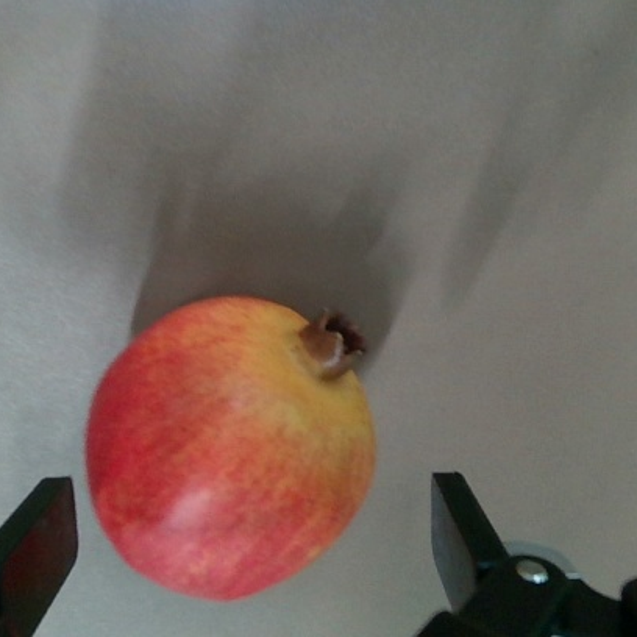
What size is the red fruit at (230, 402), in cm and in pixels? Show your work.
Real size ≈ 7.5 cm
Edge pixels: (230, 297), (230, 598)
Apparent size = 598 - 297 = 301 px
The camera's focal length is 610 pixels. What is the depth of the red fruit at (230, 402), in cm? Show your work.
Distance from the camera = focal length × real size / apparent size = 610 × 7.5 / 301 = 15.2 cm
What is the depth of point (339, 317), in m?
0.171
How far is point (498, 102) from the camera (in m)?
0.180
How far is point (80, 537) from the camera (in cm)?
21.9
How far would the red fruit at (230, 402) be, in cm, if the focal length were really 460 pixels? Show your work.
Distance from the camera = focal length × real size / apparent size = 460 × 7.5 / 301 = 11.5 cm
